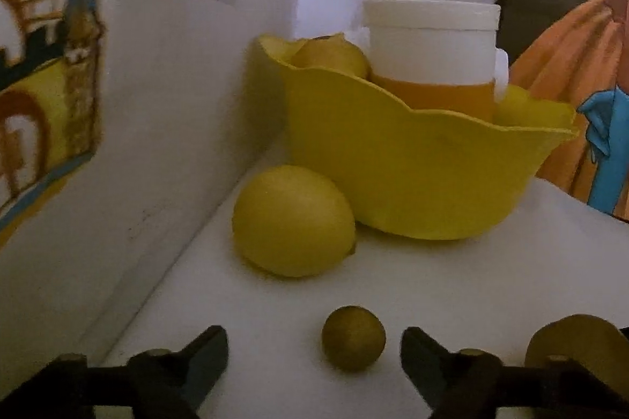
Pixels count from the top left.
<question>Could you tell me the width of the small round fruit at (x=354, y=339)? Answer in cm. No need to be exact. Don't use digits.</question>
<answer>Three centimetres</answer>
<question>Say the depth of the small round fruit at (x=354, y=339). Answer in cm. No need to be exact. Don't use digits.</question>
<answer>Fifteen centimetres</answer>
